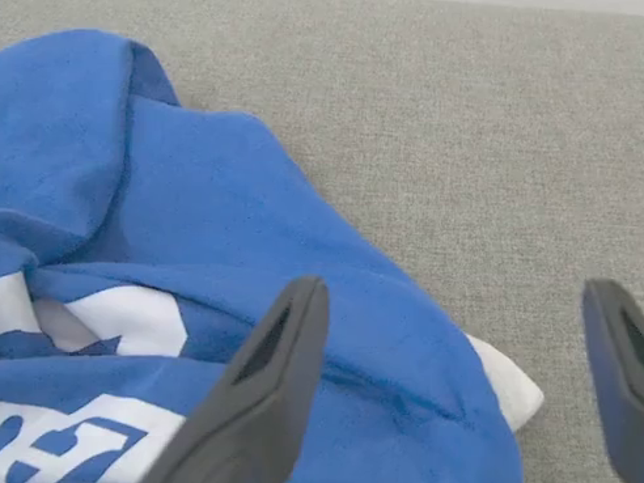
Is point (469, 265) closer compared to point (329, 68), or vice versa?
point (469, 265)

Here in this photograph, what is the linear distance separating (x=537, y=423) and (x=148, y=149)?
0.605 ft

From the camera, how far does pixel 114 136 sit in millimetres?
273

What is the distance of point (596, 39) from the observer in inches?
15.66

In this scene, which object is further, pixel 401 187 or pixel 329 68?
pixel 329 68

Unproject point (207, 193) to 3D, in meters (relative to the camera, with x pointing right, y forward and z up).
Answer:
(-0.043, 0.265, 0.019)

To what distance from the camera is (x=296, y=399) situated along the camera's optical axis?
0.306 ft

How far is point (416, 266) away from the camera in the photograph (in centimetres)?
26.3

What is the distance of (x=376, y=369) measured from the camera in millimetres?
205

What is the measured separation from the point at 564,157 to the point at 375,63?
0.400 feet

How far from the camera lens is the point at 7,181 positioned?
0.853 ft

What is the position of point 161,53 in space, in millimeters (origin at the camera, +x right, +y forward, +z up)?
(-85, 370, 102)

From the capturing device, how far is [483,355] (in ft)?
0.718

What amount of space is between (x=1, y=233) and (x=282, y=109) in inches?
5.79

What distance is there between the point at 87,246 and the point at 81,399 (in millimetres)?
71

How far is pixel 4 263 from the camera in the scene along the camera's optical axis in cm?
21.5

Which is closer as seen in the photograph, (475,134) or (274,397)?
(274,397)

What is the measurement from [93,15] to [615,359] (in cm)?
39.3

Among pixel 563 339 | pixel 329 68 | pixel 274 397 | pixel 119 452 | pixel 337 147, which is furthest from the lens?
pixel 329 68

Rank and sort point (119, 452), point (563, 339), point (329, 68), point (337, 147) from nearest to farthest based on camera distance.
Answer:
point (119, 452), point (563, 339), point (337, 147), point (329, 68)

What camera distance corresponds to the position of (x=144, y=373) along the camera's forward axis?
207mm

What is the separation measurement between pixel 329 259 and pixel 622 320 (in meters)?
0.157

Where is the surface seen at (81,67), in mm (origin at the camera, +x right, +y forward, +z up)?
(-98, 289, 72)
